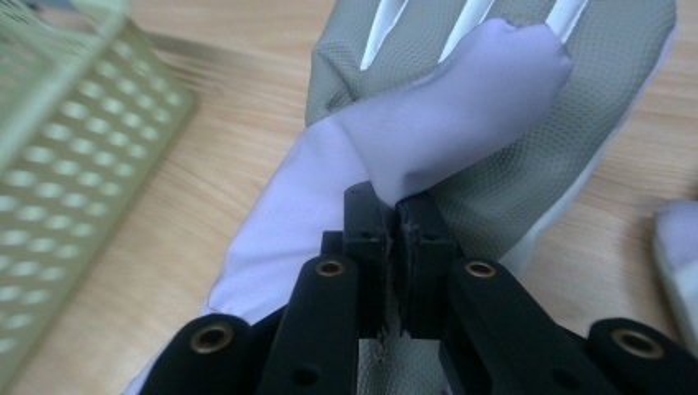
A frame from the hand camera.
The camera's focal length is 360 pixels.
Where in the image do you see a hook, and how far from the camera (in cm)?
not in the image

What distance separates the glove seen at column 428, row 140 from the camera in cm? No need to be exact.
9

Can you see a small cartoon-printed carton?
no

